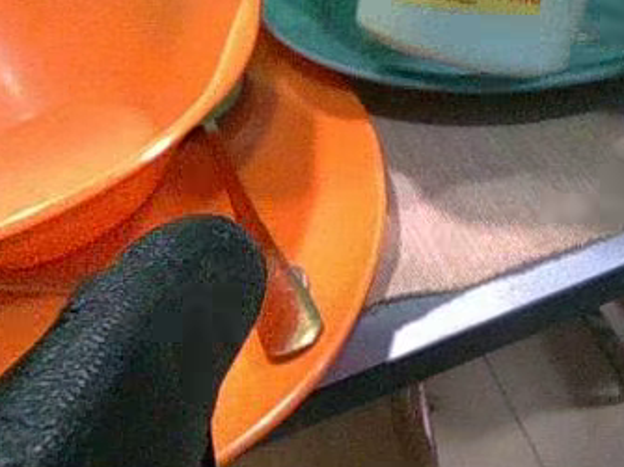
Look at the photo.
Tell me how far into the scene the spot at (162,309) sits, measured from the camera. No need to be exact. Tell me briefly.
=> I'd estimate 77 mm.
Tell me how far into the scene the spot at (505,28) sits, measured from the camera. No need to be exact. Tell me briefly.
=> I'd estimate 215 mm.
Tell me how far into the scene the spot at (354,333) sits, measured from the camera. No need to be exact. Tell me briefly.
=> I'd estimate 221 mm.
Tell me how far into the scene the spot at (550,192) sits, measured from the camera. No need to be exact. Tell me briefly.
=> I'd estimate 242 mm.
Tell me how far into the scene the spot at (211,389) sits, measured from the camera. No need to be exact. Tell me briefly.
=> I'd estimate 88 mm.
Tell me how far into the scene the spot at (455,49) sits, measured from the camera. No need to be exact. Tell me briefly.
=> I'd estimate 219 mm.
